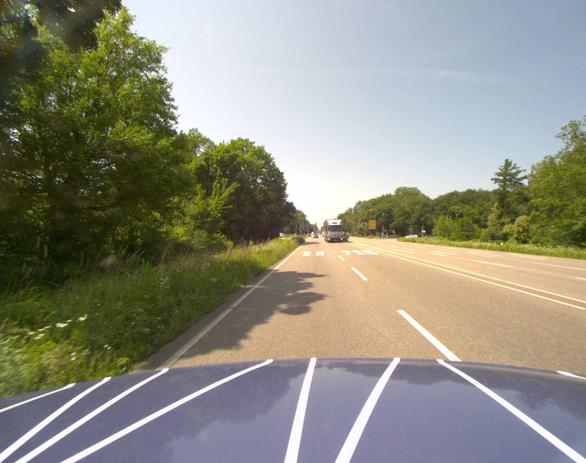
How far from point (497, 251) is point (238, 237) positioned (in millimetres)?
30198

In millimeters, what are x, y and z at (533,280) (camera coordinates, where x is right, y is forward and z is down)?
(8487, 7962, 1744)

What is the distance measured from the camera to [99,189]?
1072cm

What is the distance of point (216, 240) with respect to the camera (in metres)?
26.5

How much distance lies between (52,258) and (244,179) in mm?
21939

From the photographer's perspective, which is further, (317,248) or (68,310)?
(317,248)

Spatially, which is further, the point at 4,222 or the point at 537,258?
the point at 537,258

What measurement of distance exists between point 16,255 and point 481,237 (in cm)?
7957

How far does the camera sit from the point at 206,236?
2195 centimetres

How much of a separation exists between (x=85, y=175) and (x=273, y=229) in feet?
128

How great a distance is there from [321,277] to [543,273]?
1004 centimetres

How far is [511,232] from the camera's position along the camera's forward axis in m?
51.7

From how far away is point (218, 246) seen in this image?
2585 cm

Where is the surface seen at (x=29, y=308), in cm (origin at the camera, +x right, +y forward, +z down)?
(-378, 390, 112)

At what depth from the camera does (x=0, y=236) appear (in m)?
9.81

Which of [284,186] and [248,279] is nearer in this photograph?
[248,279]

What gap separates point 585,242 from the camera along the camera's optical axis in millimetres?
24951

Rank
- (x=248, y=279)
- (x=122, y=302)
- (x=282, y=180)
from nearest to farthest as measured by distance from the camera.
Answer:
(x=122, y=302), (x=248, y=279), (x=282, y=180)

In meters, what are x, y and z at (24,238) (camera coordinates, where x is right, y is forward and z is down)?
(-10.41, 10.61, 0.29)

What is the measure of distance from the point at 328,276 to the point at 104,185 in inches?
377

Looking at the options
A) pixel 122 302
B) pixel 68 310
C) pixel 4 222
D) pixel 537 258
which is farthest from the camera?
pixel 537 258

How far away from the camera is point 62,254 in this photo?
13125 millimetres

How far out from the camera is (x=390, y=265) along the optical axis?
38.4 ft
